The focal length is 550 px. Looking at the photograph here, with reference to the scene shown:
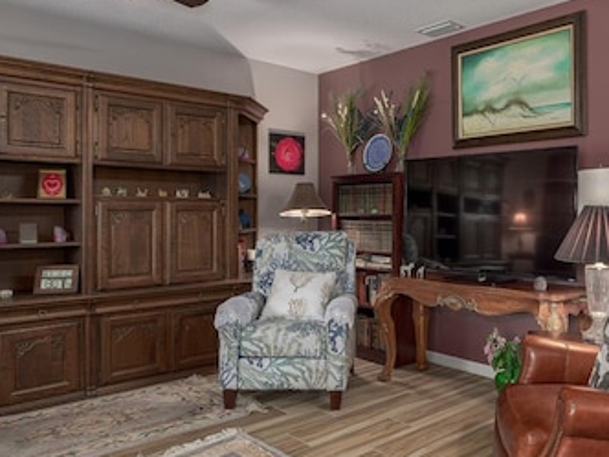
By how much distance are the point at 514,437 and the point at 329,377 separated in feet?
5.37

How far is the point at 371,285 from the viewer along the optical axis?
4519 mm

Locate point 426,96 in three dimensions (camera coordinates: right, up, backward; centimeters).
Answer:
(101, 109, -433)

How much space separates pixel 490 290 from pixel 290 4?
2.29 metres

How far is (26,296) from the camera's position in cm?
393

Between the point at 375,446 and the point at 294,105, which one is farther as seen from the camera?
the point at 294,105

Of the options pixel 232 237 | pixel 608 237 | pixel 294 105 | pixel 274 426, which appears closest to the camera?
pixel 608 237

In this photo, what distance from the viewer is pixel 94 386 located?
397cm

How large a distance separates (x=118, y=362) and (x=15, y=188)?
53.9 inches

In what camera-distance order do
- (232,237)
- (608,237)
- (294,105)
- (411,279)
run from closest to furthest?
(608,237) → (411,279) → (232,237) → (294,105)

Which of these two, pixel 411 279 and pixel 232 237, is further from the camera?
pixel 232 237

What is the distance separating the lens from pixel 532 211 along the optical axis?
131 inches

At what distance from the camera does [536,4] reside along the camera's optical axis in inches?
133

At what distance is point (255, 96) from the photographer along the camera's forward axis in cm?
509

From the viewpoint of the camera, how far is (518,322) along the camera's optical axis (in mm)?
3681

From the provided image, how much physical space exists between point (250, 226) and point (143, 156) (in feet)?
3.85

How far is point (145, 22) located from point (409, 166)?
2.22 m

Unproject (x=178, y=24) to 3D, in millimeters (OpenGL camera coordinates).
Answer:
(-911, 1537, -4245)

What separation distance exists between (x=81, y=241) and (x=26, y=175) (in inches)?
25.3

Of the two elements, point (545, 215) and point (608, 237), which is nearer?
point (608, 237)

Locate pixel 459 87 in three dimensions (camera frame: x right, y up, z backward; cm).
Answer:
(121, 110, -405)

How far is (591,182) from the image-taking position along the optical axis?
2.83 meters

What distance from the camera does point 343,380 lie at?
3.36 metres
